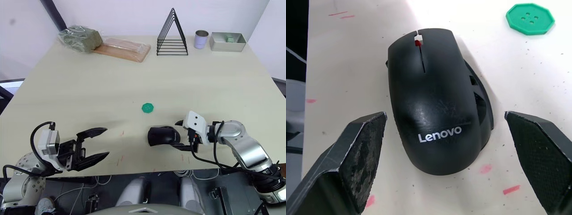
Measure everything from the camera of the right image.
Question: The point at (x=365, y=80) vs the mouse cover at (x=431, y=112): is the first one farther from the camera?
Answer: Yes

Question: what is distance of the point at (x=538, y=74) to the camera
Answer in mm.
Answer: The point at (x=538, y=74) sits about 155 mm away.

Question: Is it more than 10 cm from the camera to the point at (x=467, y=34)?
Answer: Yes

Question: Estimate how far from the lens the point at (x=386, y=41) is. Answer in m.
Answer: I'd say 0.183 m.

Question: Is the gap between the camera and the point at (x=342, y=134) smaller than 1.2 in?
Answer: No

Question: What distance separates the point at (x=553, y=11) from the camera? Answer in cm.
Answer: Close to 19.4 cm.

